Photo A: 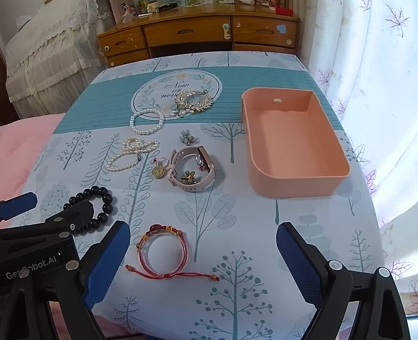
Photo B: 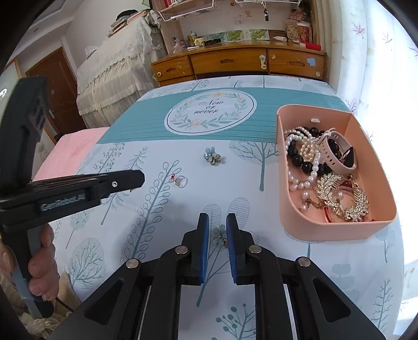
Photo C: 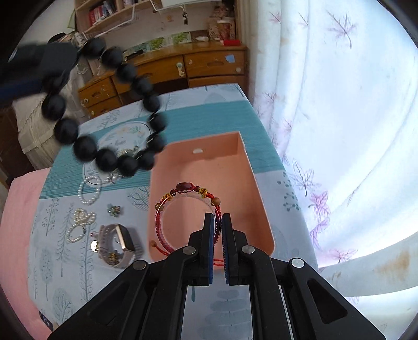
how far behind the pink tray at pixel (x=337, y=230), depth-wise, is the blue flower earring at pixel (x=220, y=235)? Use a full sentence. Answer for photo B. The distance from the camera to the blue flower earring at pixel (x=220, y=235) exceeds that to the pink tray at pixel (x=337, y=230) by 5.5 centimeters.
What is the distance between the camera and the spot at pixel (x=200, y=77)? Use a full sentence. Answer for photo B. The z-distance from the camera to the spot at pixel (x=200, y=77) is 93.0 centimeters.
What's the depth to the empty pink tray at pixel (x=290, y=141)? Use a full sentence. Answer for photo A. The camera is separated from the empty pink tray at pixel (x=290, y=141) by 28.5 centimeters.
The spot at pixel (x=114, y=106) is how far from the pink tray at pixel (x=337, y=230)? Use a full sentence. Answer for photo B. Going straight from the pink tray at pixel (x=337, y=230) to the spot at pixel (x=114, y=106) covers 176.0 centimeters.
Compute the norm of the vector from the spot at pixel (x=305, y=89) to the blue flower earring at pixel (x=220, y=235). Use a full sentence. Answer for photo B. The blue flower earring at pixel (x=220, y=235) lies at a distance from the spot at pixel (x=305, y=89) of about 41.2 centimeters.
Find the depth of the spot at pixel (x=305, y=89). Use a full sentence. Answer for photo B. The spot at pixel (x=305, y=89) is at a depth of 32.7 centimeters.
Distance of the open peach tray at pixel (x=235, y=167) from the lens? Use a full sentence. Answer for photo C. The open peach tray at pixel (x=235, y=167) lies at roughly 25.2 centimeters from the camera.
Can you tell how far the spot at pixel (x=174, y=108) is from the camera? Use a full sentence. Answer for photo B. Along the camera's viewing axis, the spot at pixel (x=174, y=108) is 36.3 centimeters out.
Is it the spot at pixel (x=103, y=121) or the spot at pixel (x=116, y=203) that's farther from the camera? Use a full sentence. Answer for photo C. Out of the spot at pixel (x=103, y=121) and the spot at pixel (x=116, y=203), the one further from the camera is the spot at pixel (x=103, y=121).
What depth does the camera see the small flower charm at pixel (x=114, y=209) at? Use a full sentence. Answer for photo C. Relative to the camera, the small flower charm at pixel (x=114, y=209) sits at a depth of 21.7 centimeters.
